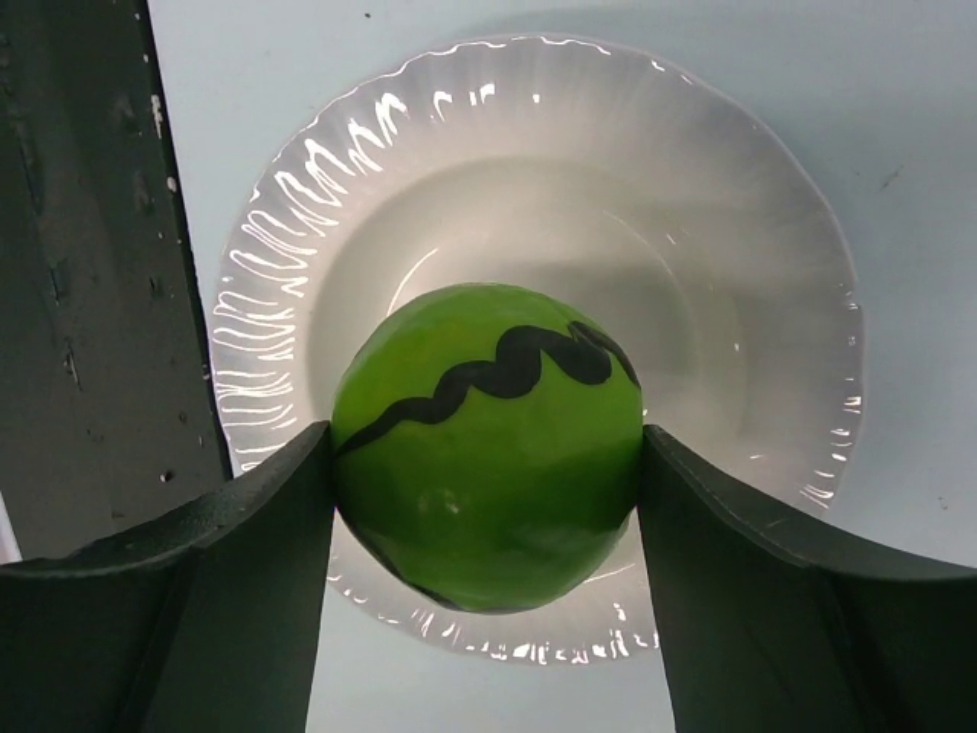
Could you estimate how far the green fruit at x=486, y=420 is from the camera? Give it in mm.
121 mm
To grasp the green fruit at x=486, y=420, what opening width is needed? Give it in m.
0.068 m
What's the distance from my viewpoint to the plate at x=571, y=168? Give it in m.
0.185 m
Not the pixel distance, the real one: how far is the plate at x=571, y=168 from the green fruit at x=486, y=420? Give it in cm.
9.9 cm
